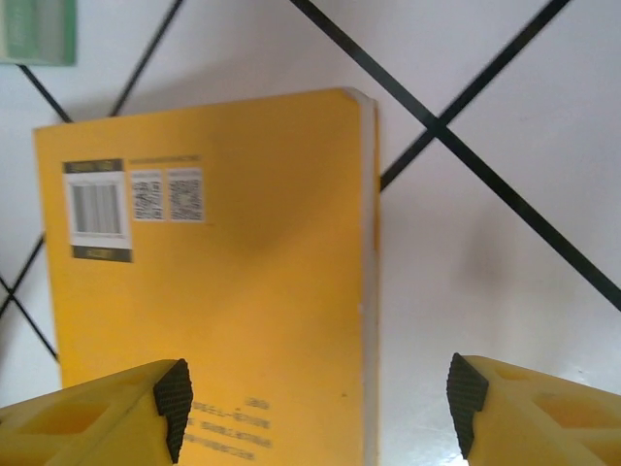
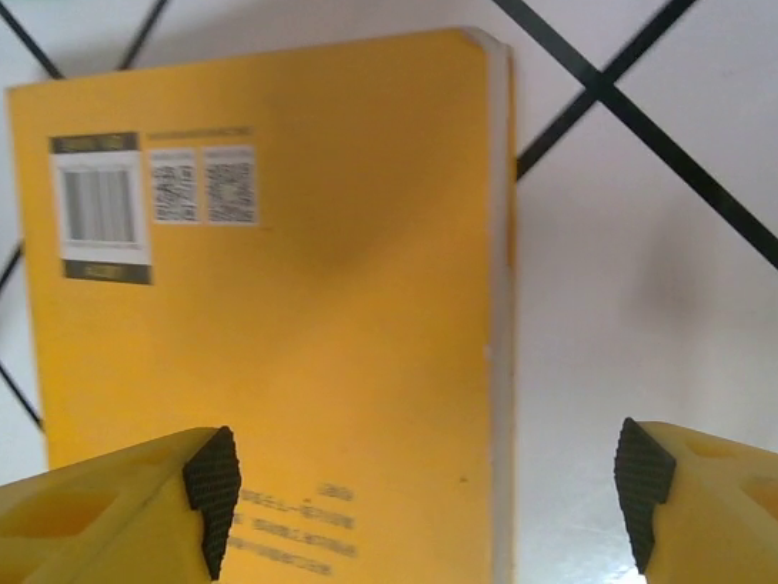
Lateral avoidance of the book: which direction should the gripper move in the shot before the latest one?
right

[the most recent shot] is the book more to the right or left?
left

